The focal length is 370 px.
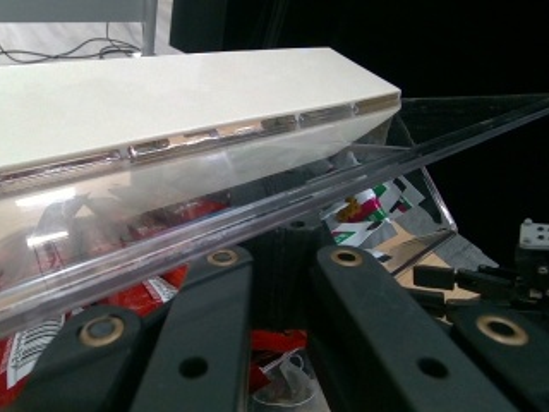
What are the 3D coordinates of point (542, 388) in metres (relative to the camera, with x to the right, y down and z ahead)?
(0.034, 0.023, 0.051)

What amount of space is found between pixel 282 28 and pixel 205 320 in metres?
1.556

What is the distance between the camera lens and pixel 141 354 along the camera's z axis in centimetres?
5.8

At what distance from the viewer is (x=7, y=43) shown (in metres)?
1.801

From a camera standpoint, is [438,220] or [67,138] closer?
[67,138]

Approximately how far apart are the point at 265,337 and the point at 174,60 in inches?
5.96

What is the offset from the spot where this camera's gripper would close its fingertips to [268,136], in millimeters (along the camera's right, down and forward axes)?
(-2, -36, 70)

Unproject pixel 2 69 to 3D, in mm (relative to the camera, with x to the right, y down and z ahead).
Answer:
(-112, -57, 143)

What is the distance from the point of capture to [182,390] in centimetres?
4.7

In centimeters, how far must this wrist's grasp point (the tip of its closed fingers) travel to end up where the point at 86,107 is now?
8.9

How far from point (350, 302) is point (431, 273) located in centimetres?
38.3

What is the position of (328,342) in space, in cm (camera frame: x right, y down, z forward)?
(1.1, 2.8, 7.7)

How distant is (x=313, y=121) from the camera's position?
199mm

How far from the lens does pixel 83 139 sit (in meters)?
0.126

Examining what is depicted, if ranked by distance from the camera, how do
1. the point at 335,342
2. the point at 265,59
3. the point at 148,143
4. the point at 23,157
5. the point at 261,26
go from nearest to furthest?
the point at 335,342 → the point at 23,157 → the point at 148,143 → the point at 265,59 → the point at 261,26

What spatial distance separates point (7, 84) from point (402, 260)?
0.661 feet

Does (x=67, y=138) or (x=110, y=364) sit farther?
(x=67, y=138)

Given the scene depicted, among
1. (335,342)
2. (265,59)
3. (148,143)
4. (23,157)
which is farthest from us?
(265,59)

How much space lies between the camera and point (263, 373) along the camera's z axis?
0.128 m

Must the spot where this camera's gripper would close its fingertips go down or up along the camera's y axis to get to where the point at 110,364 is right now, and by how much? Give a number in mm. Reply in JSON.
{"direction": "down", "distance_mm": 21}

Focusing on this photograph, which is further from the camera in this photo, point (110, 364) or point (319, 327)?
point (319, 327)

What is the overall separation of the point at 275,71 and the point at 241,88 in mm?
36

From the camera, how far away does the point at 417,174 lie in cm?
23.3

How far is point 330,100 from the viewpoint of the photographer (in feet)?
0.672

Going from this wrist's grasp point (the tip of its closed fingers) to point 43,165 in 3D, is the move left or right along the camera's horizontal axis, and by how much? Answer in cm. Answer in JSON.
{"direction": "left", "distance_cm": 7.4}

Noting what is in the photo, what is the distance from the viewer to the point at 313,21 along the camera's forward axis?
4.387 feet

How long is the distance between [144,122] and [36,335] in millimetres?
88
